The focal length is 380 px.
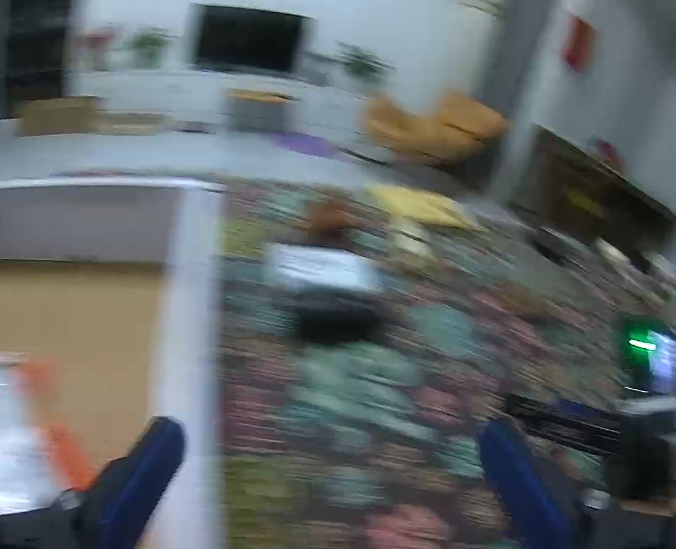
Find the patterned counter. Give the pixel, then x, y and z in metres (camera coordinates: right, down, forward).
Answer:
(386, 505), at (0.037, 0.172, 0.245)

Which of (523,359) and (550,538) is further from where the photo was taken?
(523,359)

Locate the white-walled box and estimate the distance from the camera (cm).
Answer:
[192, 322], 20.8 cm

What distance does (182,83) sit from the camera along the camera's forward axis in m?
2.38

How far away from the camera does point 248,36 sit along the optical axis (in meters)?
2.37

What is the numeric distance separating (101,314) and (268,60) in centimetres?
277.9

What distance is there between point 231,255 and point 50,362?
0.825 ft

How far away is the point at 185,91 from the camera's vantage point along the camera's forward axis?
7.929 ft

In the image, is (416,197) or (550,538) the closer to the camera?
(550,538)

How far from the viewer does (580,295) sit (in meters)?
0.65

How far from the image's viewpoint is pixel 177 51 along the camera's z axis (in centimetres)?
229.9

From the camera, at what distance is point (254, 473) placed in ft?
0.79

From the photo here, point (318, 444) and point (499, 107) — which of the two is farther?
point (499, 107)

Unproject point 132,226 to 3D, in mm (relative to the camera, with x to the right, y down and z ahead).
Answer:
(-216, -56, 357)

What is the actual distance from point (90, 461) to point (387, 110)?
7.962 ft

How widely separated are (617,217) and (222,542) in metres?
3.20

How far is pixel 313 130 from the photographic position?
9.187 ft

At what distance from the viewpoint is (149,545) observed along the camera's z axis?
0.542 feet

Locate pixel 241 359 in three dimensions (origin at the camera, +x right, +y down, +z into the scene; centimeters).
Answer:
(-8.7, 7.6, 32.8)
